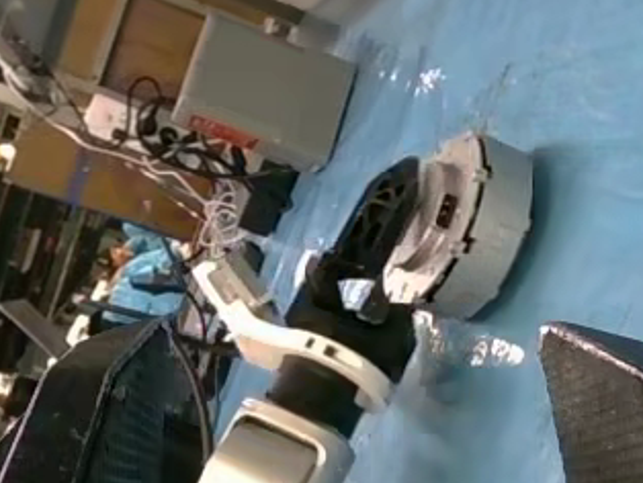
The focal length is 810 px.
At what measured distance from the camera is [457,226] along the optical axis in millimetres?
357

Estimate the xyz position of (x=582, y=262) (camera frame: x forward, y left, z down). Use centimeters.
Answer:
(31.5, -9.9, 0.9)

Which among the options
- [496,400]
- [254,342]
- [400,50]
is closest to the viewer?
[496,400]

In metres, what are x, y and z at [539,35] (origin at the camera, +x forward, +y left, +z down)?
(0.432, -0.112, -0.106)

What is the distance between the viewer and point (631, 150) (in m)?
0.311

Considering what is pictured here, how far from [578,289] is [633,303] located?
0.036 m

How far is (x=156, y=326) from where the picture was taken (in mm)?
93

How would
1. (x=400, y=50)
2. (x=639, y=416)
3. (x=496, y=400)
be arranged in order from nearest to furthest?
(x=639, y=416) → (x=496, y=400) → (x=400, y=50)

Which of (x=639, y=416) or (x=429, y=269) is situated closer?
(x=639, y=416)

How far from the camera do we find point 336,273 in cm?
38.9

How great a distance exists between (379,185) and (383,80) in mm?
368

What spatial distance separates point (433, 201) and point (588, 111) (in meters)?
0.075

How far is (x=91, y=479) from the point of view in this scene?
6.6cm

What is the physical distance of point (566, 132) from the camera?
0.366m

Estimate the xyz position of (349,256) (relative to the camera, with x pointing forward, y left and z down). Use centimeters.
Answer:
(39.3, -1.3, 0.8)

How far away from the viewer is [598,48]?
36.5 centimetres

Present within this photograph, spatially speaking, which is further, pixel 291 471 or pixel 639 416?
pixel 291 471

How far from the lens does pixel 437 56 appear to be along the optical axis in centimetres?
60.0

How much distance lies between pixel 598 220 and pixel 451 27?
1.018ft

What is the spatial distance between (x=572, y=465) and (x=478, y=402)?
0.260 m

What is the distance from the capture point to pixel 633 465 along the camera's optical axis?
3.17 inches

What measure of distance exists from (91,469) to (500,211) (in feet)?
0.996

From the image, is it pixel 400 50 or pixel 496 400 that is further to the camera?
pixel 400 50
